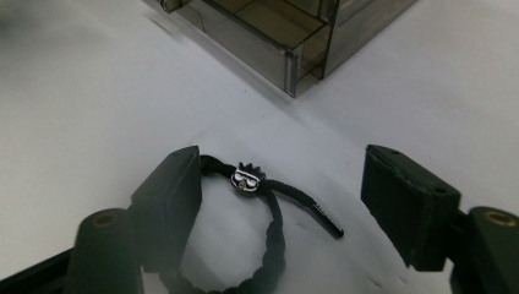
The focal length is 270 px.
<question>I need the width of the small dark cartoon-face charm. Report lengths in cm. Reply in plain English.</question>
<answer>In reality, the small dark cartoon-face charm is 1.3 cm wide.</answer>
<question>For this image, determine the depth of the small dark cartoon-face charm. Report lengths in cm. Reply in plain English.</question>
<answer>Along the camera's viewing axis, the small dark cartoon-face charm is 12.3 cm out.</answer>
